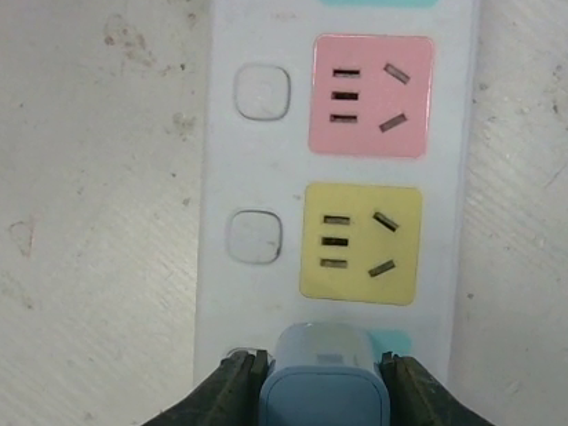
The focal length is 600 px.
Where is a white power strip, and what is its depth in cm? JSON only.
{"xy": [345, 37], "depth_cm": 16.9}
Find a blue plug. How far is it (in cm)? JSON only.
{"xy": [324, 393], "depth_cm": 12.5}
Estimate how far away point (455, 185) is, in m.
0.173
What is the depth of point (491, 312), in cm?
20.3
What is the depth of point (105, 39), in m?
0.208
